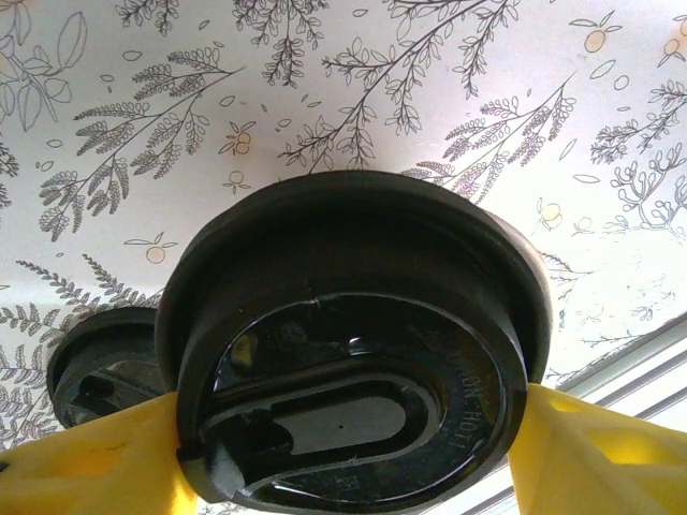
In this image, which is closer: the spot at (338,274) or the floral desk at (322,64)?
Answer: The spot at (338,274)
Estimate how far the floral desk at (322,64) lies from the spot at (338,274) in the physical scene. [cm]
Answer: 12.4 cm
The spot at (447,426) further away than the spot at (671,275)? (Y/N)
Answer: N
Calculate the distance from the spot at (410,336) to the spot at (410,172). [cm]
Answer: 12.3 cm
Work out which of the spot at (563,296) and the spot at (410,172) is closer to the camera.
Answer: The spot at (410,172)
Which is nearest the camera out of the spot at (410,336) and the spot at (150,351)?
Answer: The spot at (410,336)
